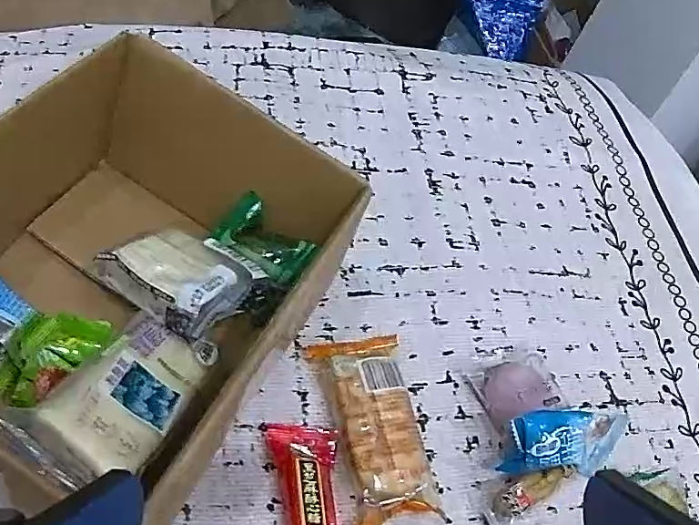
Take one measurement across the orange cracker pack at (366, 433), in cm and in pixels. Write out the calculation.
Physical size ≈ 4.0 cm
Opposite edges: (337, 442), (417, 420)
Apparent size = sqrt((417 - 337)^2 + (442 - 420)^2) = 83 px
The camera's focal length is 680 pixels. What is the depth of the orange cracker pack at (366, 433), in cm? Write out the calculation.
Distance from the camera = focal length * physical size / apparent size = 680 * 4.0 / 83 = 32.8 cm
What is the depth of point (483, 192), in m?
0.463
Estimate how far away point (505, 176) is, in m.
0.478
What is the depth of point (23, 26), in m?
0.499
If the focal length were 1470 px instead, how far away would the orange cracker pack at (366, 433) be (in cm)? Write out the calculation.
Distance from the camera = focal length * physical size / apparent size = 1470 * 4.0 / 83 = 70.8 cm
